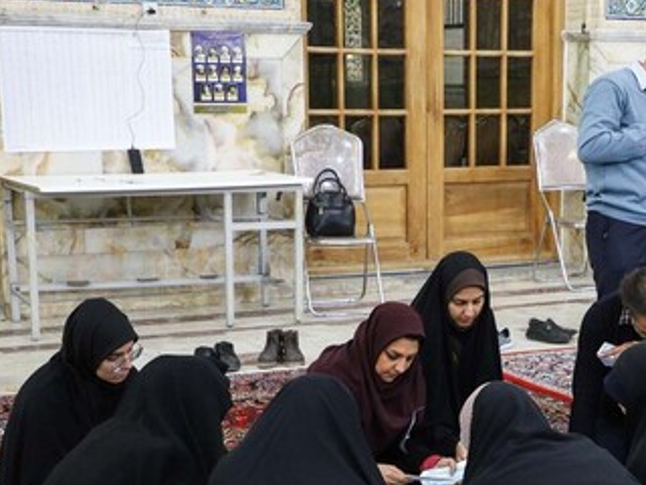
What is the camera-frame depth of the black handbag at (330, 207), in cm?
642.2
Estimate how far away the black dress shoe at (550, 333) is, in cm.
596.5
